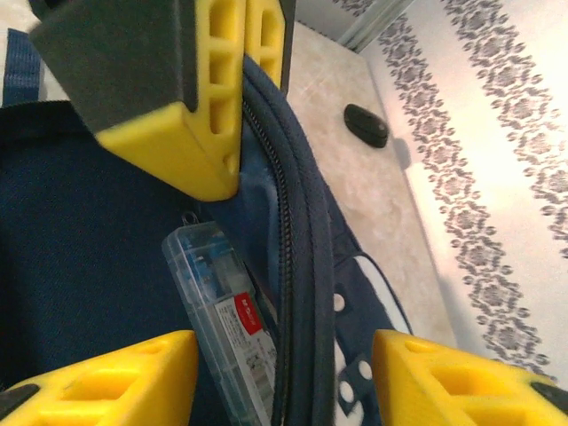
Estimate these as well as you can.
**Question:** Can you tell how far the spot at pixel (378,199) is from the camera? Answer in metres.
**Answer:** Looks like 0.552 m.

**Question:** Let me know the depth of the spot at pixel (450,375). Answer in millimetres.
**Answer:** I'd say 71 mm.

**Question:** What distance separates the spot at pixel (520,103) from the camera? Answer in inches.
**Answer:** Looks like 19.7 in.

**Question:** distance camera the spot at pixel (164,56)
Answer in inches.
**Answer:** Estimated at 3.0 in.

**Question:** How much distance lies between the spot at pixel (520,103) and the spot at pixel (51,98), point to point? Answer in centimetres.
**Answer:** It comes to 58.6 cm.

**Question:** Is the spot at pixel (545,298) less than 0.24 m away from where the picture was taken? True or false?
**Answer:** False

